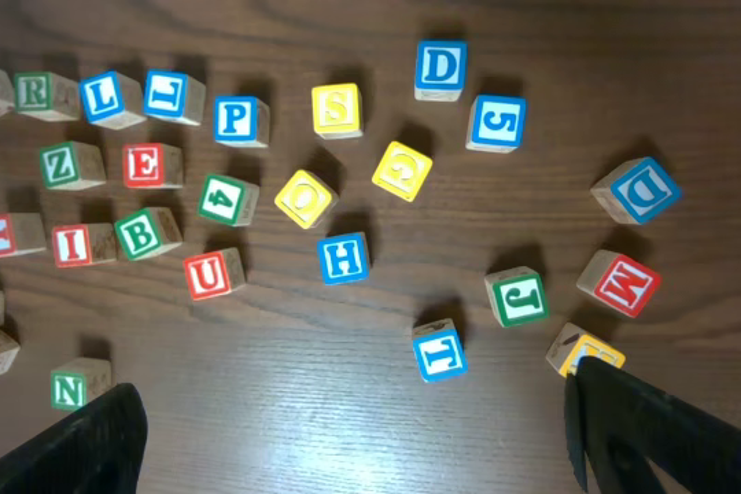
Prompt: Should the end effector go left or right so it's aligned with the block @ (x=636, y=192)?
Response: right

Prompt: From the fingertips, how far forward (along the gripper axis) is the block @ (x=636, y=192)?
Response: 18.5cm

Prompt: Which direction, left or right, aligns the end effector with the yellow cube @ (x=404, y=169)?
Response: right

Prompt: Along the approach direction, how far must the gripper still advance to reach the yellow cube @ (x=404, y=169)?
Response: 20.9cm

